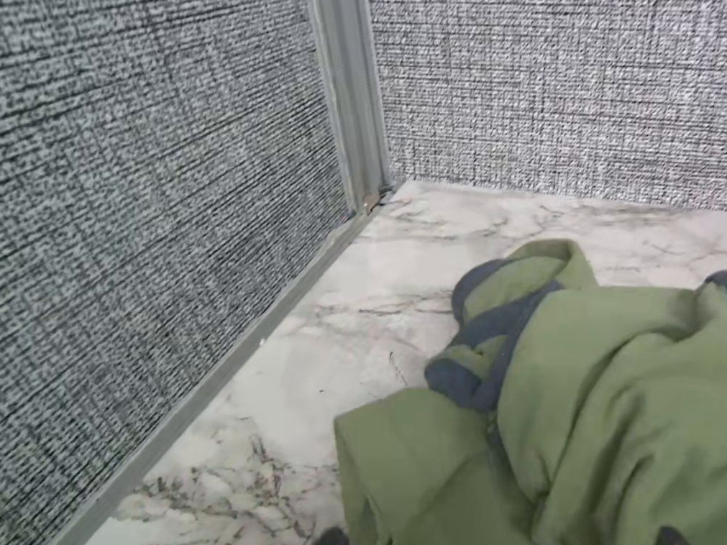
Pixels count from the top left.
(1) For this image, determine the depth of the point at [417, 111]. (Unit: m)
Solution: 0.522 m
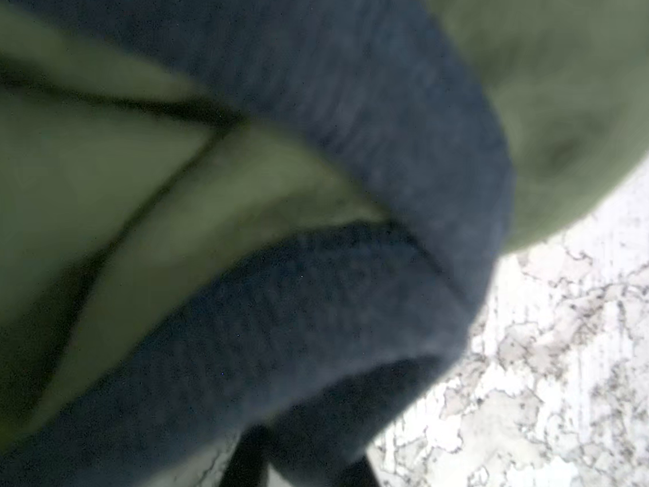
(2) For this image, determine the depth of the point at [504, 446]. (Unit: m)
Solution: 0.129 m
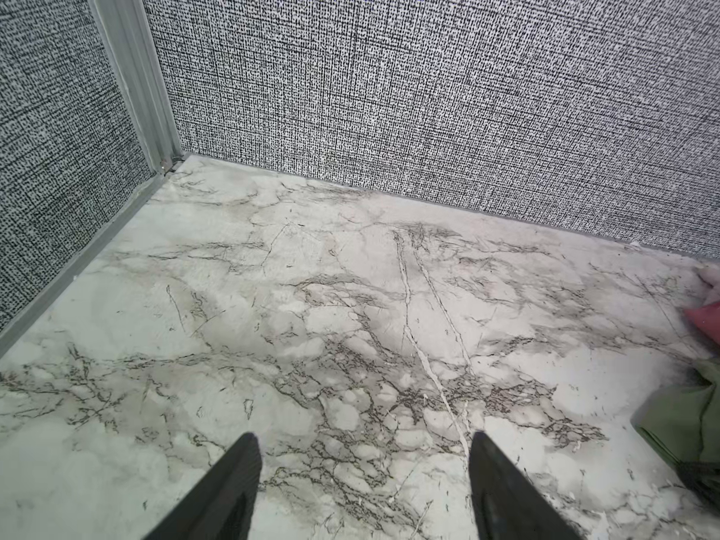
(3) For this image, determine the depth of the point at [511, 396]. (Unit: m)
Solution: 0.300 m
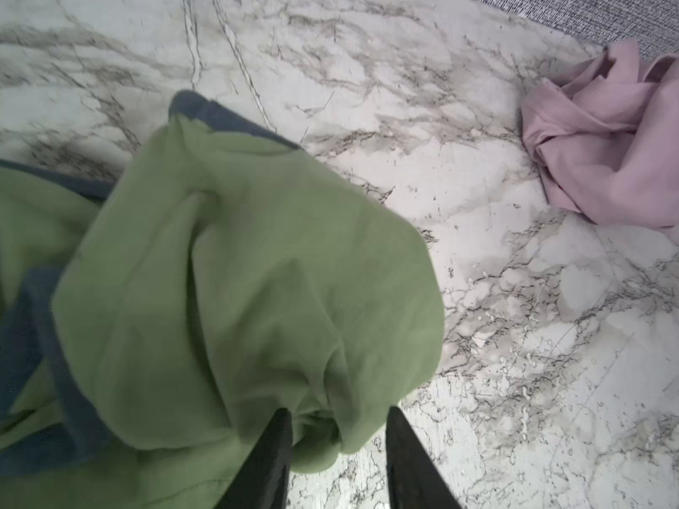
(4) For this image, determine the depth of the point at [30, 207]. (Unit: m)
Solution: 0.101 m
